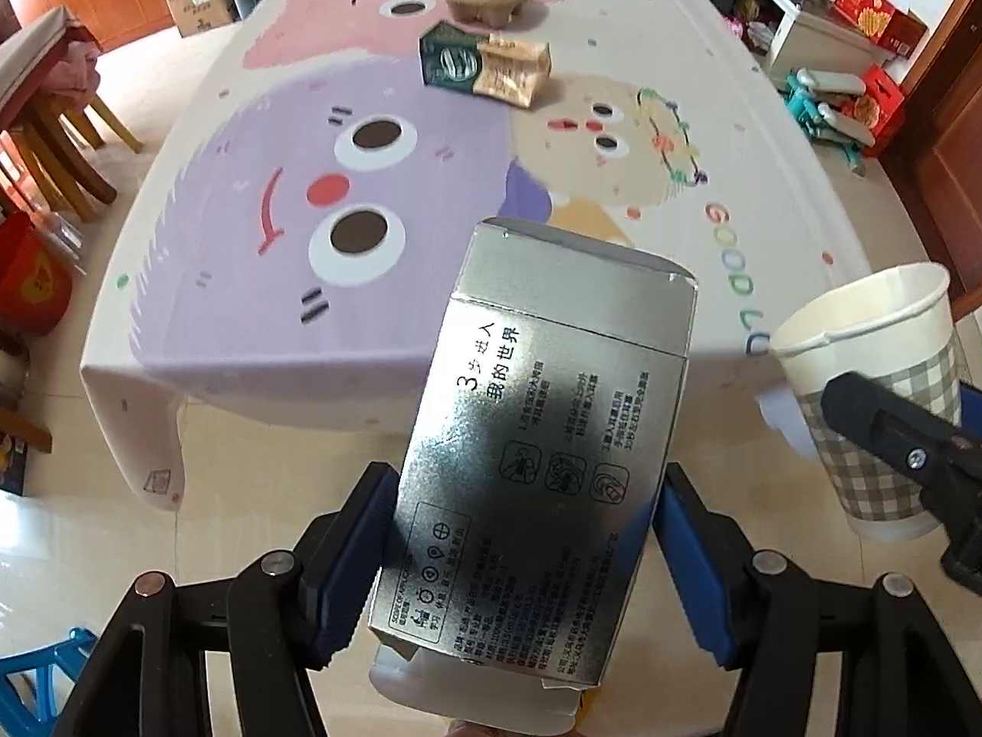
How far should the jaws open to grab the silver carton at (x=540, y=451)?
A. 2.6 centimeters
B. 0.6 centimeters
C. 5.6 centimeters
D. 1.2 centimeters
C

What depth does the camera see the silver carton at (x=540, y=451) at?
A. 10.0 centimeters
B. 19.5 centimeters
A

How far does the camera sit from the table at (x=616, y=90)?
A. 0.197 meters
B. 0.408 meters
B

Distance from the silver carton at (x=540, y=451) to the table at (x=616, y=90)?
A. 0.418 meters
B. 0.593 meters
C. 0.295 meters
A

